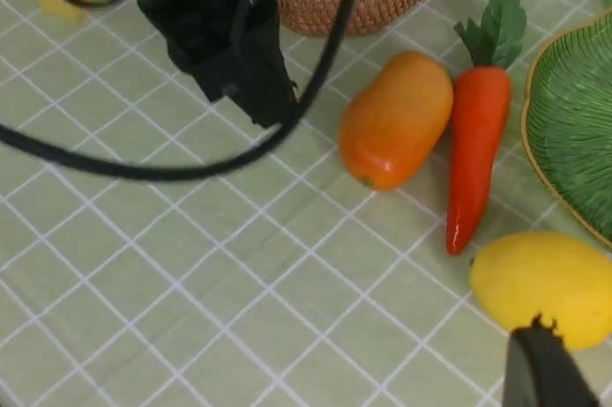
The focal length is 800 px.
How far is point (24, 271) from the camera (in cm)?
54.4
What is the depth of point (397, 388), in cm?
48.0
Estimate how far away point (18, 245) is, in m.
0.56
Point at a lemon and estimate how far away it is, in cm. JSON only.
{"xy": [541, 273], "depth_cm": 44.9}
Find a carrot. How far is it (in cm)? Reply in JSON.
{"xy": [482, 88], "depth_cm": 55.9}
